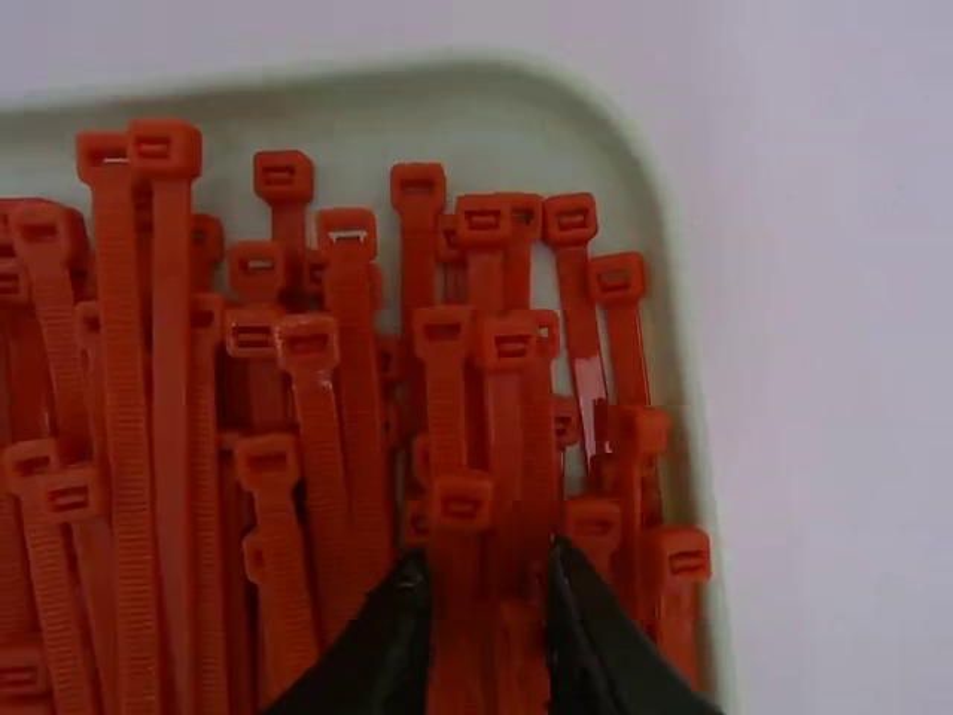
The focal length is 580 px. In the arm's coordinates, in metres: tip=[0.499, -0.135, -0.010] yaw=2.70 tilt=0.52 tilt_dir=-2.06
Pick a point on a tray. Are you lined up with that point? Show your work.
Tray: at (657, 224)
Going straight down, the gripper lands at: (492, 574)
Gap right in the picture ≈ 0.029 m
Gap up in the picture ≈ 0.059 m
Picture right, in the arm's axes = (cos(yaw), sin(yaw)) = (cos(2.70), sin(2.70)) = (-0.904, 0.427)
Picture up, in the arm's axes = (-sin(yaw), cos(yaw)) = (-0.427, -0.904)
Move = gap right × picture right + gap up × picture up = 0.029 × (-0.904, 0.427) + 0.059 × (-0.427, -0.904) = (-0.051, -0.041) m
New position = tip + move = (0.499, -0.135) + (-0.051, -0.041) = (0.448, -0.176) m
Distance to move = √((-0.051)² + (-0.041)²) = 0.065 m
Lined up (within 0.02 m)? 0.065 ≥ 0.02, so no
